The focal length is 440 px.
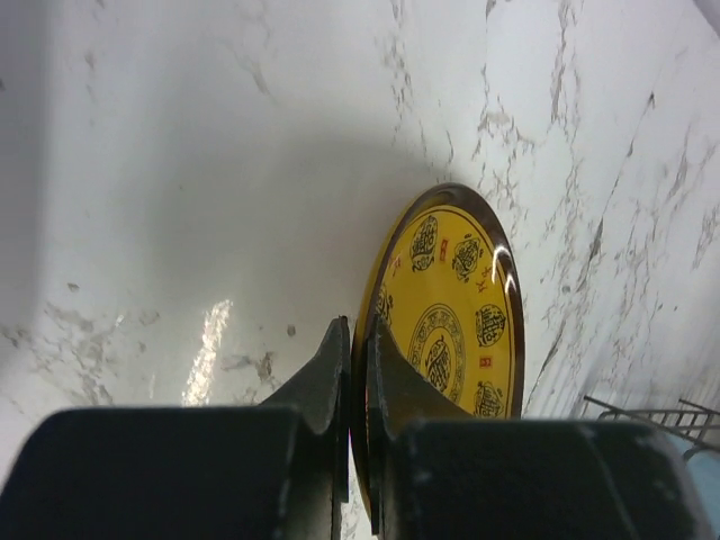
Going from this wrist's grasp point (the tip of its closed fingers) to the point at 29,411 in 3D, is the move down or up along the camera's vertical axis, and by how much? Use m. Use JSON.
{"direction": "down", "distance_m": 0.027}

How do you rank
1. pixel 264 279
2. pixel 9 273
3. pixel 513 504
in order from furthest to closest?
pixel 264 279
pixel 9 273
pixel 513 504

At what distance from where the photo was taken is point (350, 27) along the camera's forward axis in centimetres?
15.9

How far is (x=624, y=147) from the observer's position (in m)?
0.262

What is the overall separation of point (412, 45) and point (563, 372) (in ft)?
0.776

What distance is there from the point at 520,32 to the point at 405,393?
0.185 metres

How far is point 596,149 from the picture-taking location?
0.818 feet

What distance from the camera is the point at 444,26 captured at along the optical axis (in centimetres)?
17.8

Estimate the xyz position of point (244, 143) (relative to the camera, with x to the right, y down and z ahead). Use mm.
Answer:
(-42, -45, 153)

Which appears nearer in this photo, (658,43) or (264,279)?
(264,279)

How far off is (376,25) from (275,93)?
0.157 ft

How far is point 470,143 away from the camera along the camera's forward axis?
0.203 metres

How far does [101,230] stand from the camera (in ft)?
0.456

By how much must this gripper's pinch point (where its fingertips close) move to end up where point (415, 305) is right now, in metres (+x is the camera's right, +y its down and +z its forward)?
(0.023, -0.004, 0.039)

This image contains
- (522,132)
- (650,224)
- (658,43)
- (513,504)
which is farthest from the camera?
(650,224)

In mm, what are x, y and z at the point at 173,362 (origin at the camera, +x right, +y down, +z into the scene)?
(-72, 34, 164)

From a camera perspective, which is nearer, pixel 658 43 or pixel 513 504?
pixel 513 504

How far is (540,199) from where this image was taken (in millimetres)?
238

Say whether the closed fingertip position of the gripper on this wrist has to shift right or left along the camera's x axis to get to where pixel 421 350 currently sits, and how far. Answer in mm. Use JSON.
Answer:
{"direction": "right", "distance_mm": 26}

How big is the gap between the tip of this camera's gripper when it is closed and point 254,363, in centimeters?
5.7

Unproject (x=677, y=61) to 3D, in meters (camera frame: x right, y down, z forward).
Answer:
(0.188, -0.127, 0.263)

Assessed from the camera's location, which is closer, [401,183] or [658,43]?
[401,183]

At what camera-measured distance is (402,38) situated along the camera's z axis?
0.170 metres

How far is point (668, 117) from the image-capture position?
0.276 m

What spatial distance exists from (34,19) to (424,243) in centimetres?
14.4

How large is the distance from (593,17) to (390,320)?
18.4cm
